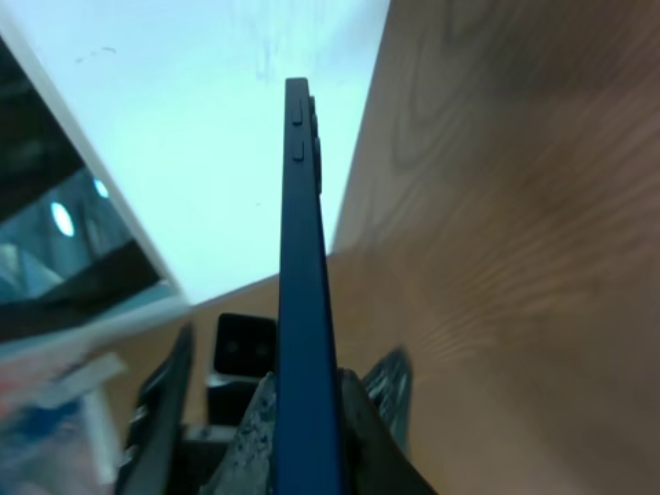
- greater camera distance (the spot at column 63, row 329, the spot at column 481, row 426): spot at column 63, row 329
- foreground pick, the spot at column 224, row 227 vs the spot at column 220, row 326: spot at column 220, row 326
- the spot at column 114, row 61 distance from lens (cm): 39.2
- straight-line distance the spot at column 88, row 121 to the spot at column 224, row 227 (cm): 32.6
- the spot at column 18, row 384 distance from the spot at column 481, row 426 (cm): 84.7
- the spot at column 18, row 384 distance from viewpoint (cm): 83.0
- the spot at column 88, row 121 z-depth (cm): 43.7
